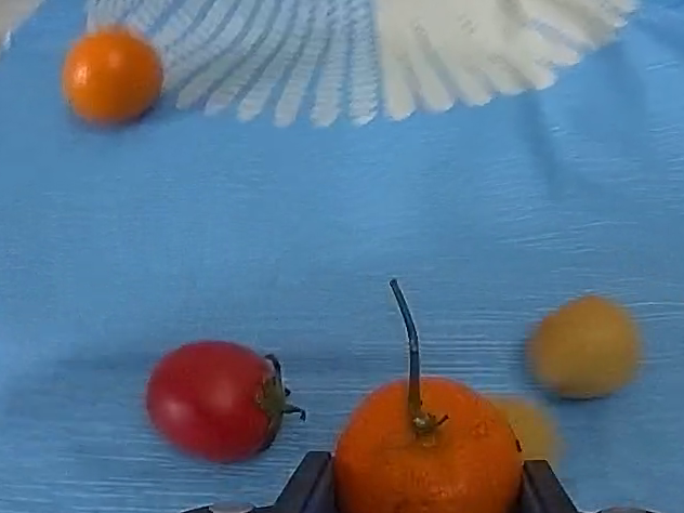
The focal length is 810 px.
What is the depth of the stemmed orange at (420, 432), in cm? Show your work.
Real size ≈ 2.8 cm
Endpoints: (353, 410), (522, 467)
Size in the image = √((522 − 353)² + (467 − 410)²) = 178 px
Depth = focal length × real size / size in the image = 810 × 2.8 / 178 = 12.7 cm
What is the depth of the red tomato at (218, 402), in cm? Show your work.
Real size ≈ 3.2 cm
Endpoints: (188, 343), (248, 460)
Size in the image = √((248 − 188)² + (460 − 343)²) = 131 px
Depth = focal length × real size / size in the image = 810 × 3.2 / 131 = 19.8 cm
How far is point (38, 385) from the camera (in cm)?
20.6
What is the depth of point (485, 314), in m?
0.221
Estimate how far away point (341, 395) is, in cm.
20.4
